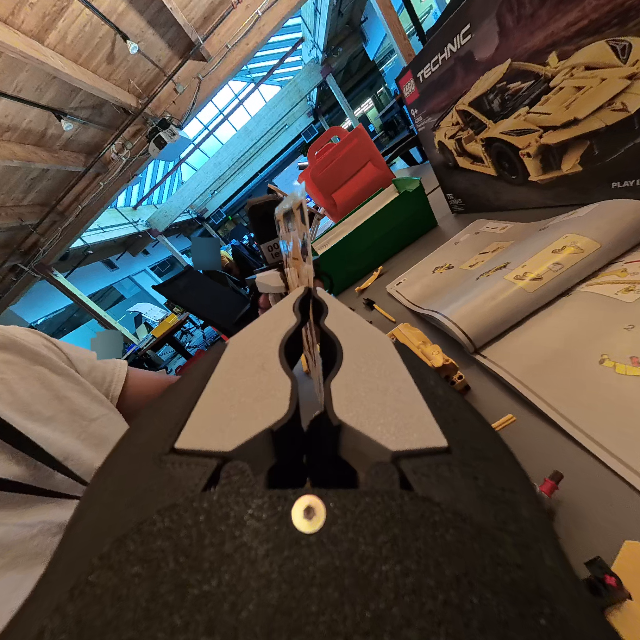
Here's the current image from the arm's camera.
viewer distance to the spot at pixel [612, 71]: 10.0 inches
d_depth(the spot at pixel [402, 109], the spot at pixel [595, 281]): 137.1 inches
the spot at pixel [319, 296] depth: 4.8 inches
